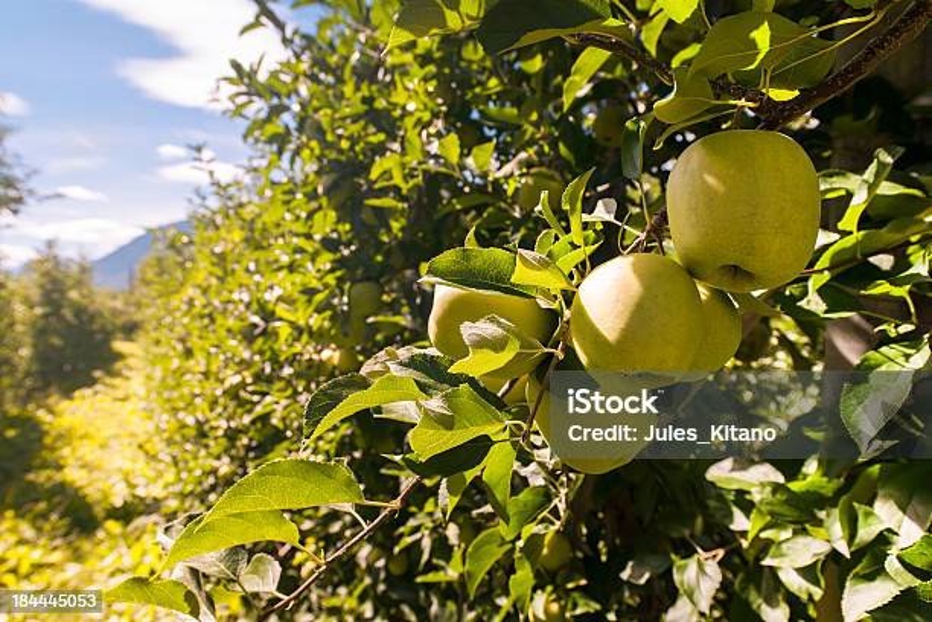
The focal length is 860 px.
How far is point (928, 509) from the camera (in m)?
0.55
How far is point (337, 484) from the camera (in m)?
0.45
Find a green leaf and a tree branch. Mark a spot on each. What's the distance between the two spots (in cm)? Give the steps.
Green leaf: at (288, 488), depth ≈ 43.0 cm
Tree branch: at (346, 548), depth ≈ 46.6 cm
Gap in the image plane ≈ 4.6 cm
Depth gap = 46.6 − 43.0 = 3.6 cm
Total distance = √(gap in the image plane² + depth gap²) = √(4.6² + 3.6²) = 5.8 cm
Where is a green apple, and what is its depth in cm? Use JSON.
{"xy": [743, 209], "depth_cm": 38.6}
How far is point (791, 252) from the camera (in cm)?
39.5
